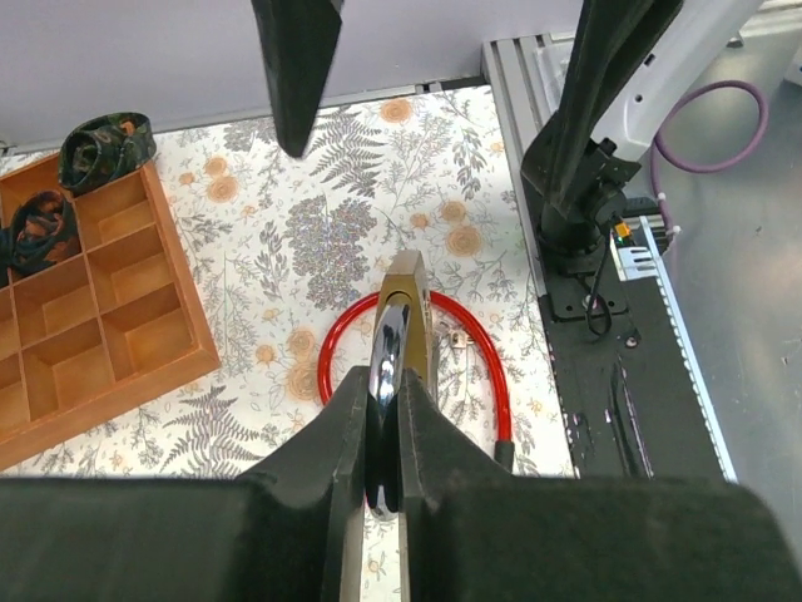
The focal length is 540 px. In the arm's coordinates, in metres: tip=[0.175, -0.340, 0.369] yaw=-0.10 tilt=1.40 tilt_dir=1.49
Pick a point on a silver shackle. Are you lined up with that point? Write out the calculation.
Silver shackle: at (389, 345)
Going straight down, the gripper lands at: (383, 375)
Gap right in the picture ≈ 0.004 m
Gap up in the picture ≈ 0.002 m
Picture right, in the arm's axes = (cos(yaw), sin(yaw)) = (cos(-0.10), sin(-0.10)) = (0.995, -0.100)
Picture up, in the arm's axes = (-sin(yaw), cos(yaw)) = (0.100, 0.995)
Move = gap right * picture right + gap up * picture up = 0.004 * (0.995, -0.100) + 0.002 * (0.100, 0.995) = (0.004, 0.002) m
New position = tip + move = (0.175, -0.340) + (0.004, 0.002) = (0.179, -0.338) m
Distance to move = sqrt(0.004^2 + 0.002^2) = 0.004 m
Lined up (within 0.02 m)? 0.004 < 0.02, so yes
